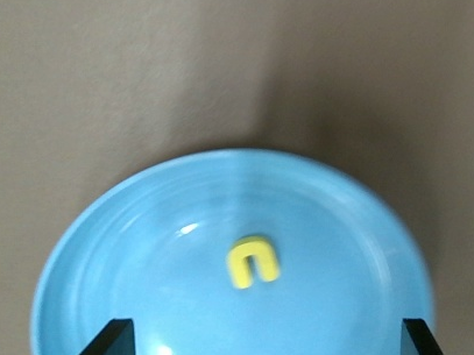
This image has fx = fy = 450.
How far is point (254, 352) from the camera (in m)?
0.248
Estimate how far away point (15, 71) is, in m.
0.208
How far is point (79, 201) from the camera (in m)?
0.225
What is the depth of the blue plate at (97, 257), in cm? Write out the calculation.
Actual size ≈ 18.8 cm
Opposite edges: (36, 290), (430, 290)
Size in pixels = 430 - 36 = 394 px
Depth = focal length · actual size / size in pixels = 450 · 18.8 / 394 = 21.5 cm
